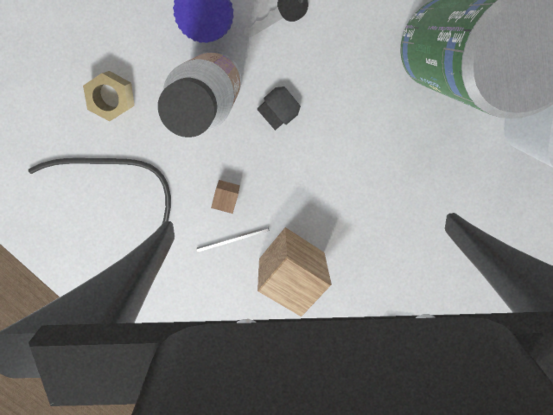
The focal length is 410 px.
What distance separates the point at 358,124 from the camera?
34.6cm

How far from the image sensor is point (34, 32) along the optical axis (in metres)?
0.313

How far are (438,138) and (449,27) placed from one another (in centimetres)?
13.2

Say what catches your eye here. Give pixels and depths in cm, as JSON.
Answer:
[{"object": "can", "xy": [484, 54], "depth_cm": 20.8}, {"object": "block", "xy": [225, 196], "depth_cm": 35.0}, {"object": "bottle", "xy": [200, 94], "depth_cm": 21.4}, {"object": "plug", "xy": [279, 107], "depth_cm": 32.9}, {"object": "nut", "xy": [98, 100], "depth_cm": 32.6}, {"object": "cap", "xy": [203, 18], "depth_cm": 28.6}]

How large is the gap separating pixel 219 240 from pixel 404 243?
0.588ft

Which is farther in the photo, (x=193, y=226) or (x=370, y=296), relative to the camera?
(x=370, y=296)

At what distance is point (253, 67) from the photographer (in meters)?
0.326

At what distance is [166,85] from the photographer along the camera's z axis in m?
0.240

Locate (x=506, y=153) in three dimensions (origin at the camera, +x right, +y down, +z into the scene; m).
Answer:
(0.202, -0.047, 0.358)

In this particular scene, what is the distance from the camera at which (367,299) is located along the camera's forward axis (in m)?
0.422

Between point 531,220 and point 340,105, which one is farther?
point 531,220

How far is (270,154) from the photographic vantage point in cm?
35.6

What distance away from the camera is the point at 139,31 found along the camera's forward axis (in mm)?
314

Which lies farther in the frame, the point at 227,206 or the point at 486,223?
the point at 486,223

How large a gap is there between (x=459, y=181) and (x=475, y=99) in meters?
0.162

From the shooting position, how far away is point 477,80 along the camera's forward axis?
214mm

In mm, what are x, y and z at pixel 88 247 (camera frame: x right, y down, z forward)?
(-181, 39, 393)
